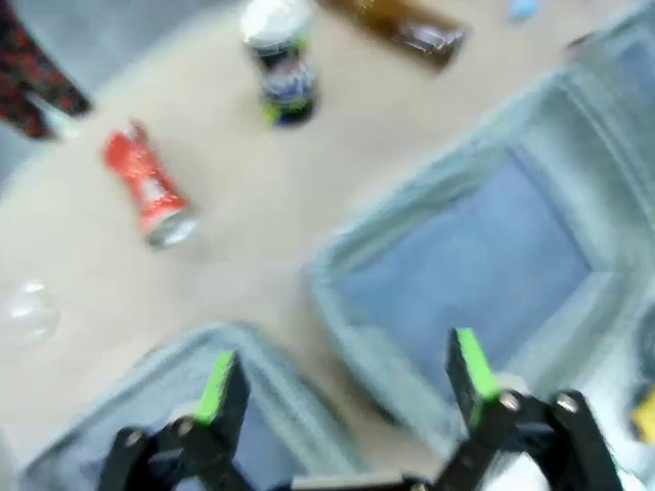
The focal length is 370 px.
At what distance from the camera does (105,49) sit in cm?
139.2

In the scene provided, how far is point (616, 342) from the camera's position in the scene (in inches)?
9.30

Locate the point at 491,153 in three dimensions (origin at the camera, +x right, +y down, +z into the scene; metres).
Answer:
(0.130, -0.078, 0.270)

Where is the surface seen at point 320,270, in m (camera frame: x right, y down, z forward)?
(-0.005, 0.011, 0.207)

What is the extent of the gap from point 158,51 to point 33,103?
2.196 ft

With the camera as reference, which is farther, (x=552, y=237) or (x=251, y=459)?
(x=552, y=237)

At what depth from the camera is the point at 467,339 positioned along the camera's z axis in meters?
0.127

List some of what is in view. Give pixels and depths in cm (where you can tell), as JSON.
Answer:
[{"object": "Bottle basket", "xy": [281, 399]}, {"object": "dark can", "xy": [284, 75], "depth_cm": 27.9}, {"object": "Plastic basket", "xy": [358, 326]}, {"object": "red can", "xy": [149, 192], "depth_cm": 29.3}, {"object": "table", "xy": [247, 267], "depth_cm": 32.9}]

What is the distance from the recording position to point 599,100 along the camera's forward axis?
24.4cm

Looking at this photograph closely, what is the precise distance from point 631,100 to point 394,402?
411 mm

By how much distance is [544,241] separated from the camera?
0.329 meters

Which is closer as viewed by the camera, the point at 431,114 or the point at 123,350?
the point at 123,350

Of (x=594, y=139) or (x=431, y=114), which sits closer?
(x=594, y=139)

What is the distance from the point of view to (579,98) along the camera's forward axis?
25.2cm

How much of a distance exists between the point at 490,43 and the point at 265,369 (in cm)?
43.1

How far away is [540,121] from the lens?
0.998ft

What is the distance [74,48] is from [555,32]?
2.076 metres

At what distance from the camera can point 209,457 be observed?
8.6cm
